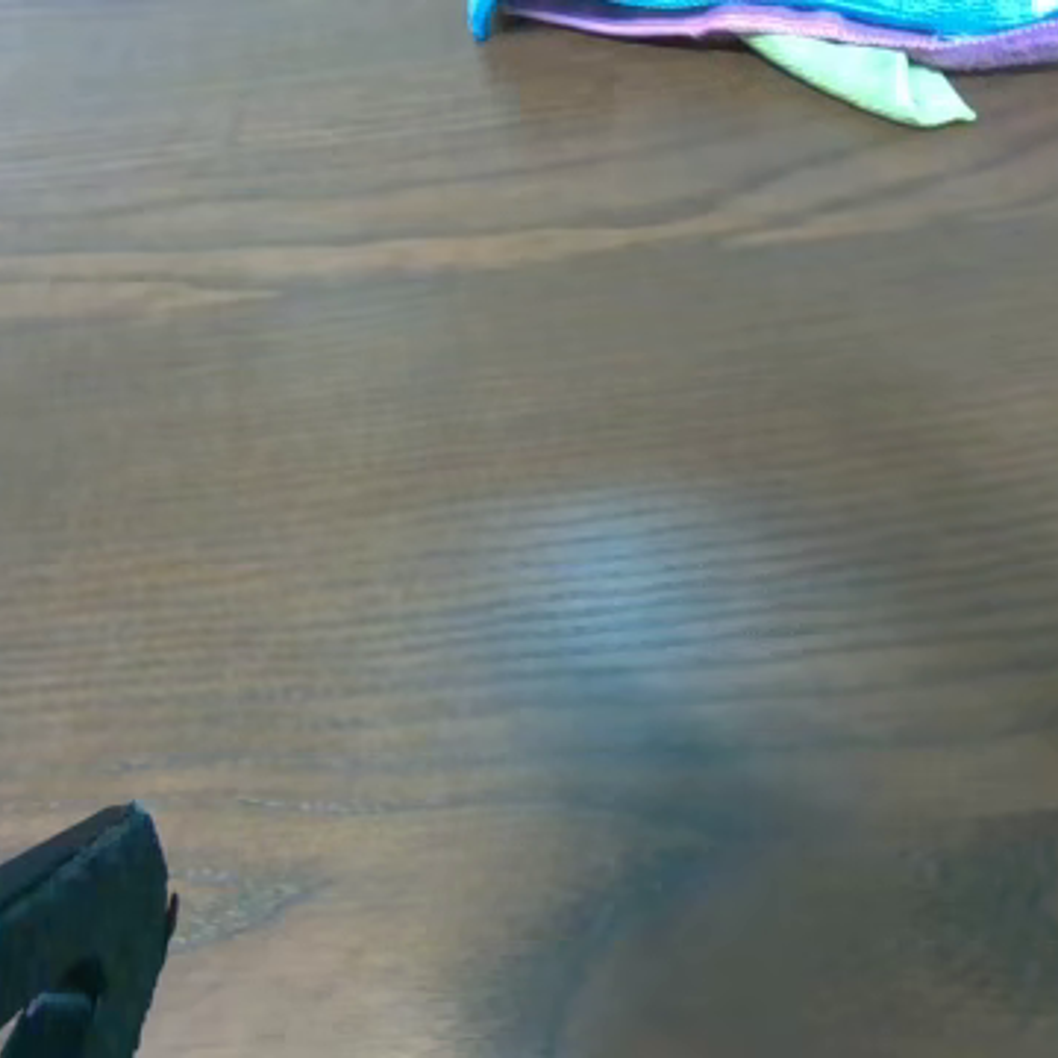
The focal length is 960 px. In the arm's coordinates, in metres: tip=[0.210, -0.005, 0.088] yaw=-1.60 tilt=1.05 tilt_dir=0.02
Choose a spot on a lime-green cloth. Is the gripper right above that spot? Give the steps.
Lime-green cloth: at (871, 77)
Going straight down, the gripper lands at: (643, 1026)
Offset right in the image ≈ 0.081 m
Offset up in the image ≈ 0.281 m
Image right, in the arm's axes = (cos(yaw), sin(yaw)) = (cos(-1.60), sin(-1.60)) = (-0.029, -1.000)
Image up, in the arm's axes = (-sin(yaw), cos(yaw)) = (1.000, -0.029)
Move = offset right * image right + offset up * image up = 0.081 * (-0.029, -1.000) + 0.281 * (1.000, -0.029) = (0.279, -0.089) m
New position = tip + move = (0.210, -0.005) + (0.279, -0.089) = (0.489, -0.094) m
Distance to move = sqrt(0.279^2 + (-0.089)^2) = 0.293 m
Lined up (within 0.02 m)? 0.293 >= 0.02, so no
